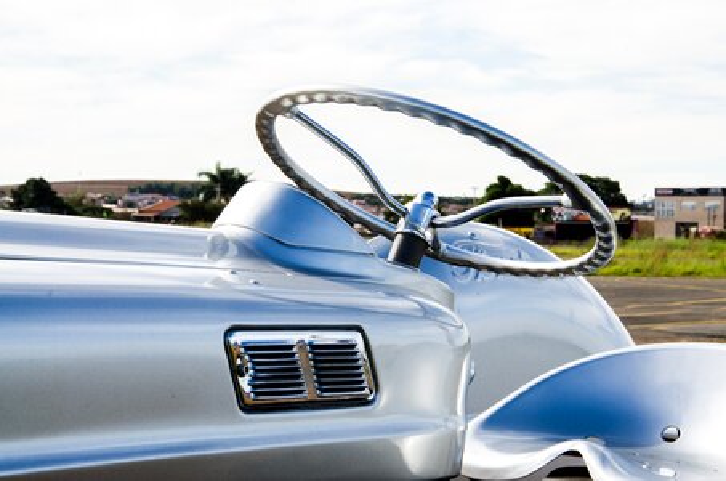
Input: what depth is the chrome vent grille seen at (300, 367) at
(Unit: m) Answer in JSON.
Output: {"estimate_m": 1.7}
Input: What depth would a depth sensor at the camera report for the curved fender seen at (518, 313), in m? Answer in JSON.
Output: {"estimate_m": 2.6}
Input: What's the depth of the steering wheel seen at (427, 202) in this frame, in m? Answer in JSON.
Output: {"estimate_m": 2.2}
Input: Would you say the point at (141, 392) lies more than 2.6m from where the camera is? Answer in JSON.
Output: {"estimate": false}
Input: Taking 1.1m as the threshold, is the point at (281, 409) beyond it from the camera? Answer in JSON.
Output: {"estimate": true}
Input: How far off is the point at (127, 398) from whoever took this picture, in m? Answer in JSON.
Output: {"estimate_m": 1.6}
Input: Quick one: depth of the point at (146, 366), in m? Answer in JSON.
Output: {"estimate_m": 1.7}
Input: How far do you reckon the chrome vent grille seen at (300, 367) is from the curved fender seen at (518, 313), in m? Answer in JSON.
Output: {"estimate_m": 0.9}
